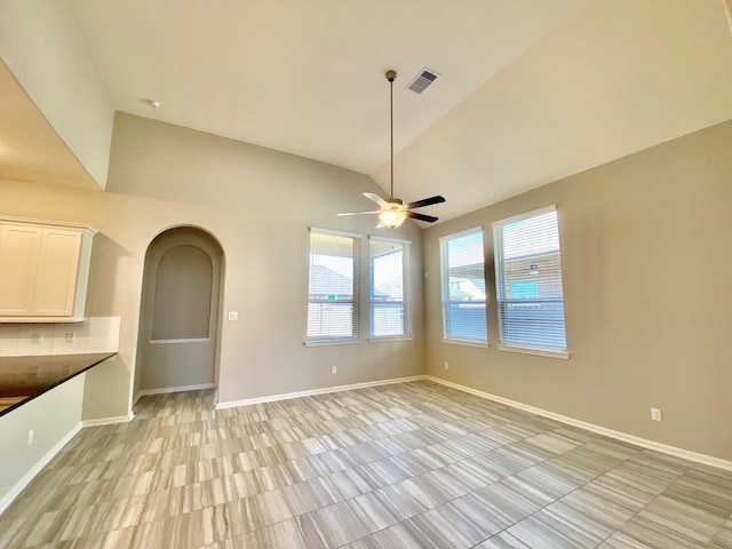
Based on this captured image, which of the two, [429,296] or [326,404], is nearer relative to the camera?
[326,404]

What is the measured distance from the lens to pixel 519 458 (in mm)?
2924

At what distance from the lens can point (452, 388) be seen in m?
5.47

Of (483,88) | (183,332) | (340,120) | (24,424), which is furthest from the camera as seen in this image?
(183,332)

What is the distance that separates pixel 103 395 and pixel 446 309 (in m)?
5.35

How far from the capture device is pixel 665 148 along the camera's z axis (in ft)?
10.3

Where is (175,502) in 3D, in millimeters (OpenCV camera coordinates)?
(-1426, 1709, 2230)

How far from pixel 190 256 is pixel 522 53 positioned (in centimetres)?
581

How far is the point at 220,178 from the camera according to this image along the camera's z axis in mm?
4566

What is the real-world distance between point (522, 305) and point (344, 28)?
163 inches

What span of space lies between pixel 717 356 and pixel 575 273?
142cm

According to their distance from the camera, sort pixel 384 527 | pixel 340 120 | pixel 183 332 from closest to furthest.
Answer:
1. pixel 384 527
2. pixel 340 120
3. pixel 183 332

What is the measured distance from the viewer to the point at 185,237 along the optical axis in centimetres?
545

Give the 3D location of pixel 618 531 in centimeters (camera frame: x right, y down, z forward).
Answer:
(166, 169, 196)

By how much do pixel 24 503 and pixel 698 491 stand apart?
518 cm

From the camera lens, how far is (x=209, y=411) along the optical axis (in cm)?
420

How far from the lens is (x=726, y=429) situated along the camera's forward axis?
2.71m

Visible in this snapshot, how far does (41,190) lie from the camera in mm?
3537

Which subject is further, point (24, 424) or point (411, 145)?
point (411, 145)

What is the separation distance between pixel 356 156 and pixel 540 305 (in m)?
3.76

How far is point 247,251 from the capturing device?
4672mm

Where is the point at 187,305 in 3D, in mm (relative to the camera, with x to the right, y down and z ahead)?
(-3277, 576, 5453)
